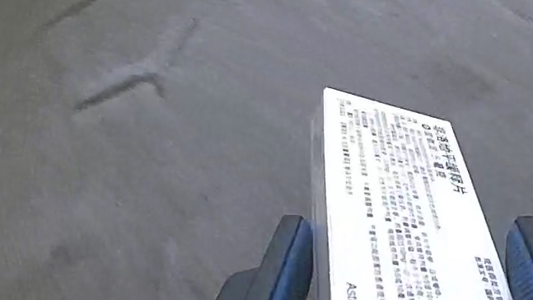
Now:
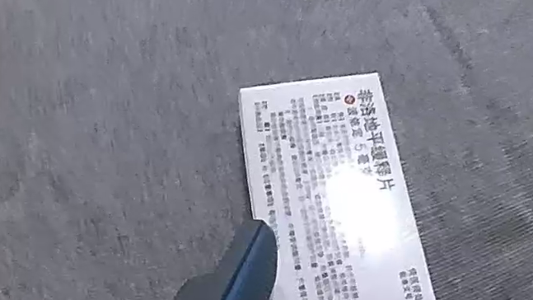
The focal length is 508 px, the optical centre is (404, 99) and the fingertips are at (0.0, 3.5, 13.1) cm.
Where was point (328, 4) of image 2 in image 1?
[464, 106]
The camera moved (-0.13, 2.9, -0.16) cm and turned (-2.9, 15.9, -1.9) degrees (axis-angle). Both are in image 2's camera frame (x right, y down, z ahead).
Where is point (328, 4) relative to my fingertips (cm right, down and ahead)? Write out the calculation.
Match in image 1: (464, 106)
Lens distortion: small
Without the rotation = (464, 106) rotated by (2.9, -15.9, 1.9) degrees = (322, 80)
Parallax in y = 80 − 4 = 76 px
Pixels from centre = 80 − 99 = -19 px
Depth = (focal length × move down − pixels from centre × move ahead) / parallax = (508 × 2.9 − (-19) × (-0.16)) / 76 = (1473.2 − 3.04) / 76 = 1470.16 / 76 = 19.3 cm
Right of the camera = (x − centre x) × depth / focal length = (328 − 404) × 19.3 / 508 = -2.9 cm
Down from the camera = (y − centre y) × depth / focal length = (4 − 99) × 19.3 / 508 = -3.6 cm
From the fingertips = (right, down, depth) − fingertips = (-2.9, -3.6, 19.3) − (0.0, 3.5, 13.1) = (-2.9, -7.1, 6.2) cm
Between the fingers? no
